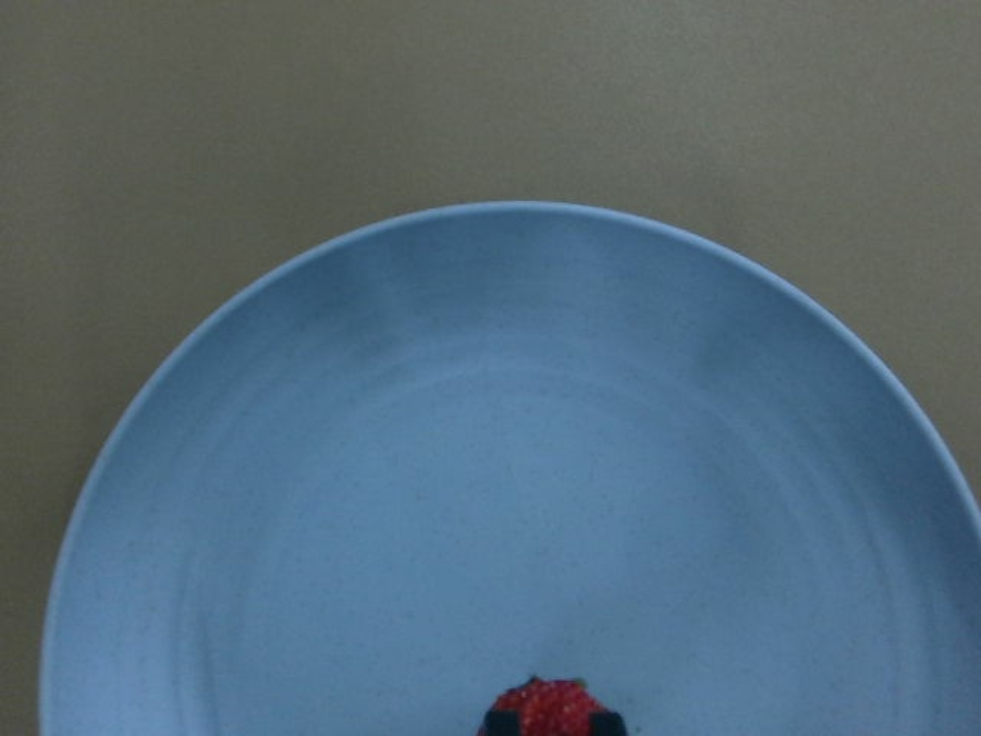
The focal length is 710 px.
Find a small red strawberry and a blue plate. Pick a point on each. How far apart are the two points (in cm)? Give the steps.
Small red strawberry: pixel (547, 710), depth ≈ 15.7 cm
Blue plate: pixel (462, 462), depth ≈ 18.9 cm
Difference across the image ≈ 5.5 cm
Depth difference = 18.9 − 15.7 = 3.2 cm
Straight-line distance = √(difference across the image² + depth difference²) = √(5.5² + 3.2²) = 6.4 cm
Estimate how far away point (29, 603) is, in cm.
20.3
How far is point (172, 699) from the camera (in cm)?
18.2
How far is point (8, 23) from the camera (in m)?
0.222
